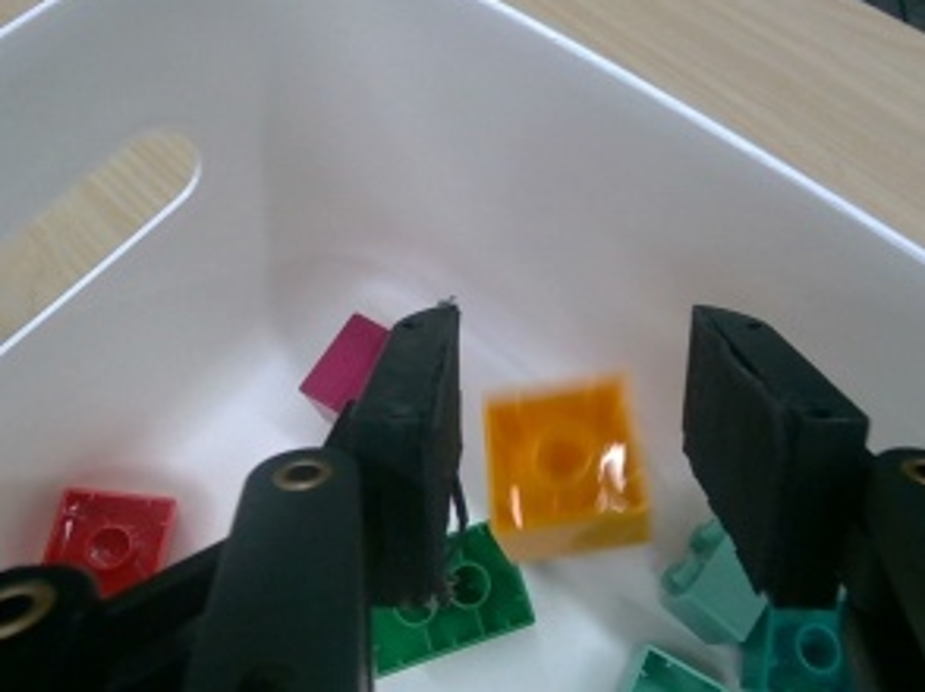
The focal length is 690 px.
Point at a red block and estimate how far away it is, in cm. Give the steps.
Position in the image: (108, 536)
Endpoints: (53, 536), (165, 550)
Size in the image = sqrt((165 - 53)**2 + (550 - 536)**2) = 113 px
Physical size ~ 3.3 cm
Distance from the camera = focal length * physical size / size in the image = 690 * 3.3 / 113 = 20.2 cm
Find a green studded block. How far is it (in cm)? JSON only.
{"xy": [470, 599], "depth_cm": 20.0}
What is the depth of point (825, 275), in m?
0.13
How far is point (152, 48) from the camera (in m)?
0.15
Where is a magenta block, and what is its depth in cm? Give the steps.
Position in the image: (347, 363)
Endpoints: (320, 403), (377, 324)
Size in the image = sqrt((377 - 320)**2 + (403 - 324)**2) = 97 px
Physical size ~ 3.1 cm
Distance from the camera = focal length * physical size / size in the image = 690 * 3.1 / 97 = 22.1 cm
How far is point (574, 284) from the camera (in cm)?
19.6
